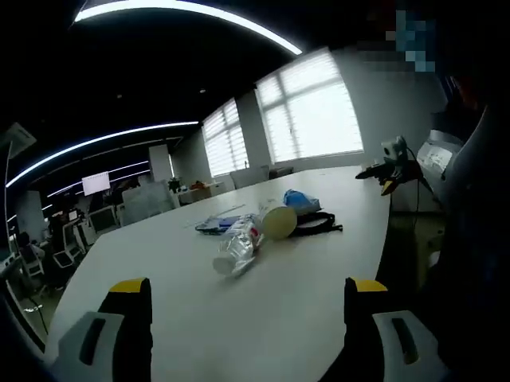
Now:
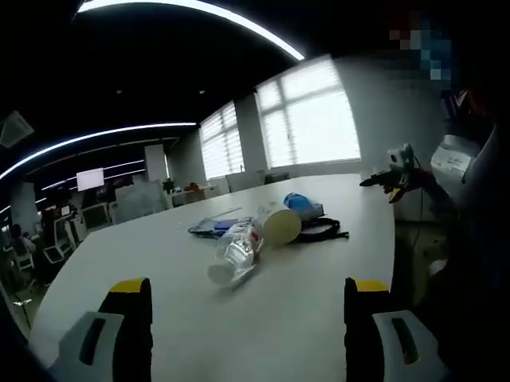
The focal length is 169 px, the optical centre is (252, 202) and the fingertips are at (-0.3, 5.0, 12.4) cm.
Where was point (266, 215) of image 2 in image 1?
[264, 211]
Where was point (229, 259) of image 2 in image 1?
[231, 253]
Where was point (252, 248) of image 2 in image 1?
[251, 242]
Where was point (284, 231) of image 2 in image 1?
[282, 226]
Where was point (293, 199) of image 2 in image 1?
[291, 195]
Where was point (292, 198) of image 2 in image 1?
[290, 194]
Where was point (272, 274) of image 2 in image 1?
[271, 266]
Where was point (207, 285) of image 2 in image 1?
[211, 278]
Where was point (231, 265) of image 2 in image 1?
[233, 257]
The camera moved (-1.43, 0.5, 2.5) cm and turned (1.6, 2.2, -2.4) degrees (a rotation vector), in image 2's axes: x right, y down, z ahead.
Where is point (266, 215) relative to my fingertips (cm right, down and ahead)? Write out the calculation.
In image 1: (264, 211)
Lens distortion: small
Without the rotation = (264, 211) rotated by (-1.6, -2.2, 2.4) degrees = (257, 216)
Disparity in x = 257 − 266 = -9 px, too small to triangulate
Depth ≈ 29.0 cm
Right of the camera = (x − centre x) × depth / focal length = (266 − 252) × 29.0 / 169 = 2.4 cm
Down from the camera = (y − centre y) × depth / focal length = (215 − 202) × 29.0 / 169 = 2.2 cm
Offset = (right, down, depth) − fingertips = (2.4, 2.2, 29.0) − (-0.3, 5.0, 12.4) = (2.7, -2.8, 16.6) cm
If I closed now, would that point be between the fingertips? no
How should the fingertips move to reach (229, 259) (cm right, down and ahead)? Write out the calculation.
In image 1: (231, 253)
Lens distortion: small
Without the rotation = (231, 253) rotated by (-1.6, -2.2, 2.4) degrees = (222, 257)
Disparity in x = 222 − 229 = -7 px, too small to triangulate
Depth ≈ 20.4 cm
Right of the camera ≈ -2.9 cm
Down from the camera ≈ 7.3 cm
Offset = (right, down, depth) − fingertips = (-2.9, 7.3, 20.4) − (-0.3, 5.0, 12.4) = (-2.6, 2.3, 8.0) cm
If I closed now, would that point be between the fingertips? no
